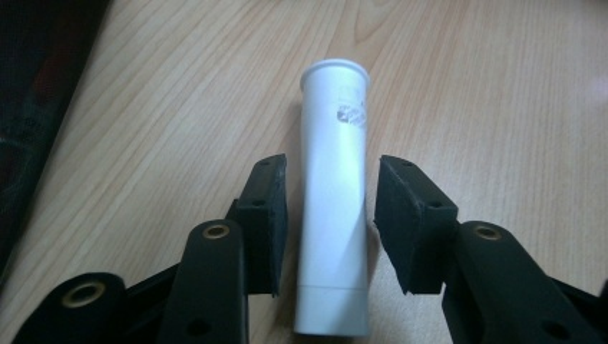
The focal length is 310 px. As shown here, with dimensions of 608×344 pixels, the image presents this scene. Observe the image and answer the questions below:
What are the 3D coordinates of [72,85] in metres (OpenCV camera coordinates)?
(-0.094, -0.035, 0.126)

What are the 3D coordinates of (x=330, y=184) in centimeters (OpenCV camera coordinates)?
(0.9, 0.4, 9.6)

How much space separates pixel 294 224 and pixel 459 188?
69 mm

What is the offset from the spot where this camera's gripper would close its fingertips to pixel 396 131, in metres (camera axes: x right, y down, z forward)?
(0.029, -0.024, 0.018)

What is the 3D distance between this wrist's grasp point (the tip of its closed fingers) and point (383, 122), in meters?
0.041

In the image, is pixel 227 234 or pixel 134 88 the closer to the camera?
pixel 227 234

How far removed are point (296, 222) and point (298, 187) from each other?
20 mm

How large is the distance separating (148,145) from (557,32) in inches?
8.35

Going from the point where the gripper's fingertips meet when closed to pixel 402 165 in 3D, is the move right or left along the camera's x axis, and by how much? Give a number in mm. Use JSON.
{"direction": "right", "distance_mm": 18}

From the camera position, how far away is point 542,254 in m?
0.113

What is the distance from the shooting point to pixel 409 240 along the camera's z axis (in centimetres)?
7.3

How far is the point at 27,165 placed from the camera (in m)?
0.104

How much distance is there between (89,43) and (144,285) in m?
0.124

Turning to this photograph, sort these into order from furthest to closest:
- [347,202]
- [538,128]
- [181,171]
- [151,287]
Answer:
[538,128] > [181,171] > [347,202] > [151,287]

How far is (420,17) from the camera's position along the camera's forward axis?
162 millimetres

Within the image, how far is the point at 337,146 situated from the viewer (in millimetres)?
100

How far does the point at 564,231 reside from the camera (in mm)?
118

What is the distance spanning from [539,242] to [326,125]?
0.302ft

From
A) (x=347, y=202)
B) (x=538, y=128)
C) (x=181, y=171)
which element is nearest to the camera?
(x=347, y=202)

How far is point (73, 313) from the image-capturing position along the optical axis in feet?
0.166

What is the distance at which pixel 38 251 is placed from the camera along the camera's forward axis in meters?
0.100

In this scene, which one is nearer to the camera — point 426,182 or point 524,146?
point 426,182

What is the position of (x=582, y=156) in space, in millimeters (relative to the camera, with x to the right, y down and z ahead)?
(121, -6, 133)

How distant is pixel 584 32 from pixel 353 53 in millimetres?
131

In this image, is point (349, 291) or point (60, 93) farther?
point (60, 93)

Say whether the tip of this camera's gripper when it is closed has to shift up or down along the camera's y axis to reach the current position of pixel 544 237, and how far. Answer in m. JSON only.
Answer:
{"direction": "down", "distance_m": 0.018}

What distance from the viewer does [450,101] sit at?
14.0 centimetres
